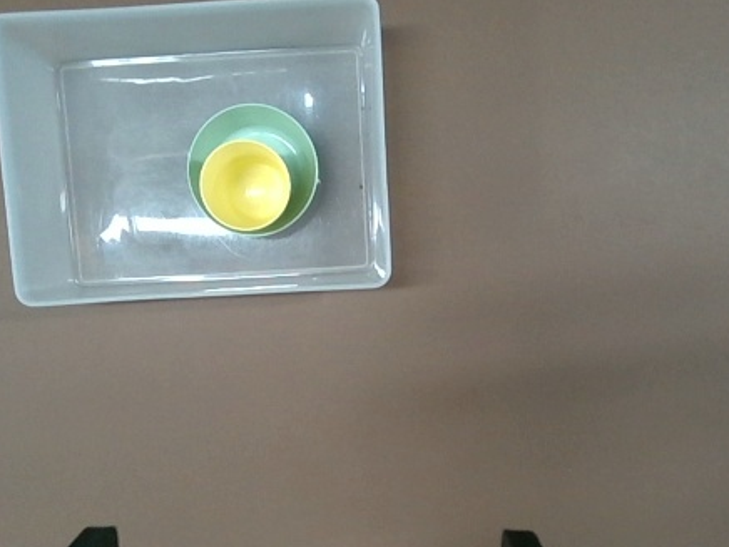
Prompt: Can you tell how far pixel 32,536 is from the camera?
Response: 63.9 centimetres

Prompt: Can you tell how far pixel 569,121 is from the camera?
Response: 64.3 centimetres

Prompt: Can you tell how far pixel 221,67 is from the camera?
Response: 63.6 centimetres

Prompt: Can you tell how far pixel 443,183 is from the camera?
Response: 64.2 centimetres

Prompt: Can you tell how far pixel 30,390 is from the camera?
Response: 63.5 centimetres

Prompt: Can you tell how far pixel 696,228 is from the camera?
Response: 64.8 centimetres

